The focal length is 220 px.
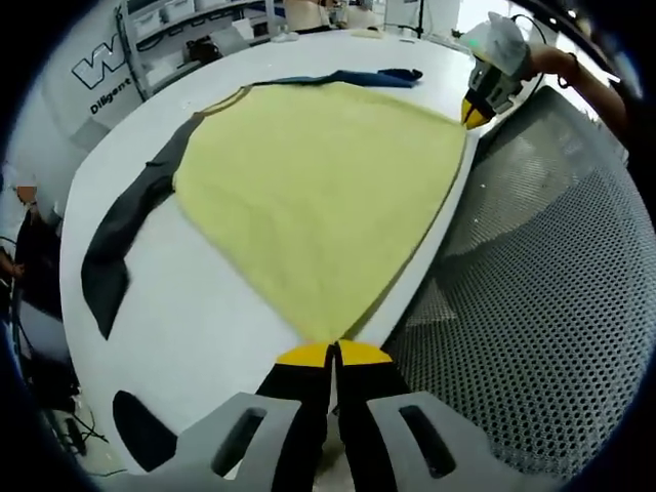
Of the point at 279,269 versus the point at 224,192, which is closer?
the point at 279,269

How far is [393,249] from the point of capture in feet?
0.55

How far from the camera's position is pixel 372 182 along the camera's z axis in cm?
20.1

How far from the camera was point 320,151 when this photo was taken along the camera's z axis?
0.22m

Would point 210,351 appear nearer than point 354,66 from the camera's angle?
Yes

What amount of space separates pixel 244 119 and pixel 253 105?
0.168 ft

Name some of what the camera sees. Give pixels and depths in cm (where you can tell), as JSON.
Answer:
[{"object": "white round-edged counter", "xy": [194, 328], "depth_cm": 13.8}, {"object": "grey sleeve", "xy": [117, 236]}]

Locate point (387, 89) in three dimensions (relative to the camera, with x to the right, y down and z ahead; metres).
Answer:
(0.103, -0.297, 0.326)

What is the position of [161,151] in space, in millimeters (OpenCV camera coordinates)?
(-292, -162, 257)

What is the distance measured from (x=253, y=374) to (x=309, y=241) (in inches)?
4.34

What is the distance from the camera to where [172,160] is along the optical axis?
236 mm

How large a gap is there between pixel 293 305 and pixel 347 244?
0.06 m

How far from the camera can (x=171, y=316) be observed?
0.464ft

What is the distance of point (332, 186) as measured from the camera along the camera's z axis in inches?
7.83

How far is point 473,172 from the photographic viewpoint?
23.5 cm

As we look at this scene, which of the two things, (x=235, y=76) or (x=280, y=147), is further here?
(x=235, y=76)

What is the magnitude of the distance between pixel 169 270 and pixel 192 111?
384 mm

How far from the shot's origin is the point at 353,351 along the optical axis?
3.77 inches
